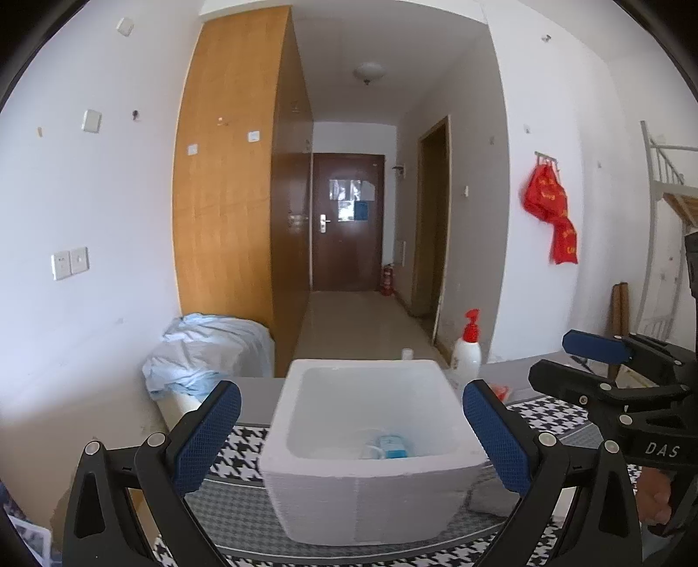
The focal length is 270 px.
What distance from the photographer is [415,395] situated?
315mm

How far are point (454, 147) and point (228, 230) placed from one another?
174.9 cm

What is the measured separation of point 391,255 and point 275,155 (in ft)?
9.282

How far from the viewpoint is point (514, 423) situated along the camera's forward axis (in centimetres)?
7.4

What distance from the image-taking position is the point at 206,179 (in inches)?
45.42

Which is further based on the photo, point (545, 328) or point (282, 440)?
point (545, 328)

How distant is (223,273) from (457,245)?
162.3 centimetres

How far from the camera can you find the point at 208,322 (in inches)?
51.78

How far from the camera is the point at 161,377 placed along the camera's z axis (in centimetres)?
91.7

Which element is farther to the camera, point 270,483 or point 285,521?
point 285,521

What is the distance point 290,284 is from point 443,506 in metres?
1.910

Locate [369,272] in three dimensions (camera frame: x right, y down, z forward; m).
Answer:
(0.274, -0.461, 3.942)

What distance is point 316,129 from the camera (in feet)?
10.635

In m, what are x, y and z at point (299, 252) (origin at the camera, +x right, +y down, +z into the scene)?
(-0.496, -0.489, 2.518)

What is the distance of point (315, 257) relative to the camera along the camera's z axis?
380.8 cm

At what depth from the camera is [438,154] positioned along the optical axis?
7.849 feet

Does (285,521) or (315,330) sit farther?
(315,330)
